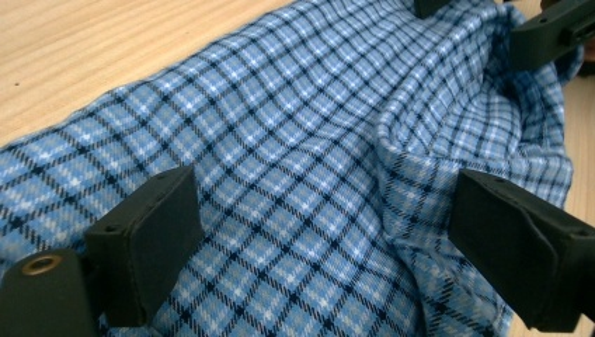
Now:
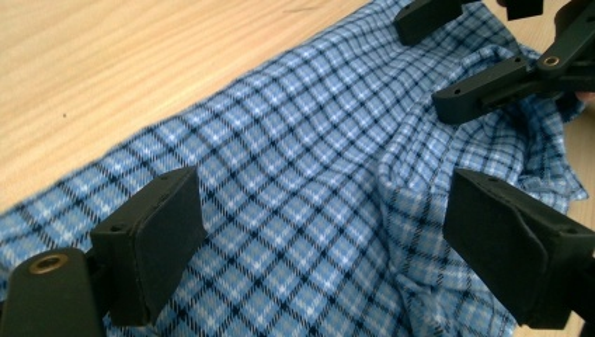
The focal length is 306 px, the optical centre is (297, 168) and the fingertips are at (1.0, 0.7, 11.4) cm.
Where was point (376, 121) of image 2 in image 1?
[367, 83]
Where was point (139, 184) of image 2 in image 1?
[113, 158]
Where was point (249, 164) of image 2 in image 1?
[226, 135]
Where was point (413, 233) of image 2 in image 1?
[417, 201]
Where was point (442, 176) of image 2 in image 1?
[441, 141]
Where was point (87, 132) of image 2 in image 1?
[44, 102]
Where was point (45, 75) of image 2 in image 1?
out of view
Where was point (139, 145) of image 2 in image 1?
[109, 115]
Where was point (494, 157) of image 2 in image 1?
[494, 123]
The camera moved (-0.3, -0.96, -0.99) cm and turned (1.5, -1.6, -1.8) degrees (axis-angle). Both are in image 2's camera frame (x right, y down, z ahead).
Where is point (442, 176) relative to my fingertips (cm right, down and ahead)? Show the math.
Same point in image 1: (441, 141)
Lens distortion: small
Without the rotation = (441, 141) rotated by (-1.5, 1.6, 1.8) degrees = (452, 153)
Parallax in y = 153 - 176 = -23 px
Pixels from centre = 153 - 168 = -15 px
Depth = (focal length * move down - pixels from centre * move ahead) / parallax = (306 * (-0.96) - (-15) * (-0.99)) / (-23) = (-293.76 - 14.85) / (-23) = -308.61 / (-23) = 13.4 cm
Right of the camera = (x - centre x) * depth / focal length = (442 - 297) * 13.4 / 306 = 6.3 cm
Down from the camera = (y - centre y) * depth / focal length = (176 - 168) * 13.4 / 306 = 0.4 cm
Offset = (right, down, depth) - fingertips = (6.3, 0.4, 13.4) - (1.0, 0.7, 11.4) = (5.3, -0.3, 2.0) cm
Between the fingers? no
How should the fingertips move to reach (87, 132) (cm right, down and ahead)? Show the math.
Same point in image 1: (44, 102)
Lens distortion: small
Without the rotation = (44, 102) rotated by (-1.5, 1.6, 1.8) degrees = (61, 104)
Parallax in y = 104 - 132 = -28 px
Pixels from centre = 104 - 168 = -64 px
Depth = (focal length * move down - pixels from centre * move ahead) / parallax = (306 * (-0.96) - (-64) * (-0.99)) / (-28) = (-293.76 - 63.36) / (-28) = -357.12 / (-28) = 12.8 cm
Right of the camera = (x - centre x) * depth / focal length = (87 - 297) * 12.8 / 306 = -8.8 cm
Down from the camera = (y - centre y) * depth / focal length = (132 - 168) * 12.8 / 306 = -1.5 cm
Offset = (right, down, depth) - fingertips = (-8.8, -1.5, 12.8) - (1.0, 0.7, 11.4) = (-9.8, -2.2, 1.4) cm
Between the fingers? no
